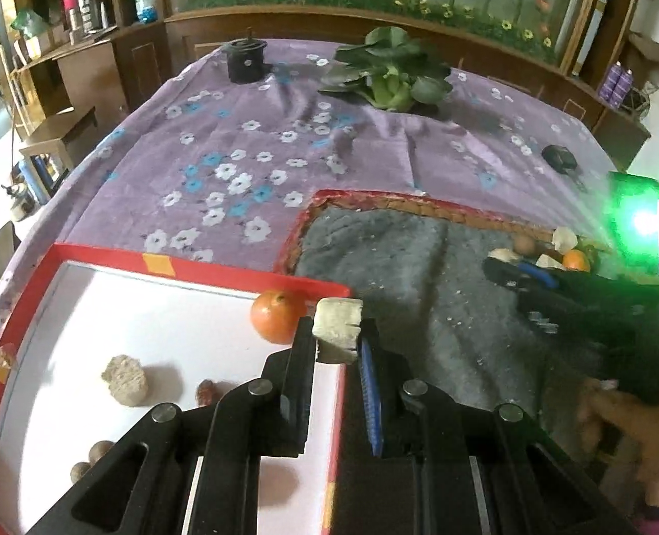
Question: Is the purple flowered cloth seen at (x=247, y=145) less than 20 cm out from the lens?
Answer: no

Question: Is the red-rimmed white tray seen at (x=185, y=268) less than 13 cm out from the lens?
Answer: no

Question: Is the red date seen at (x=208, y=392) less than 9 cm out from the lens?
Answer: no

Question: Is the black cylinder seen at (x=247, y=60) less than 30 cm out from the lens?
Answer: no

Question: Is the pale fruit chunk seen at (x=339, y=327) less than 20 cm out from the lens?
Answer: yes

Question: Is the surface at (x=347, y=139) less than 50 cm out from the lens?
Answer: yes

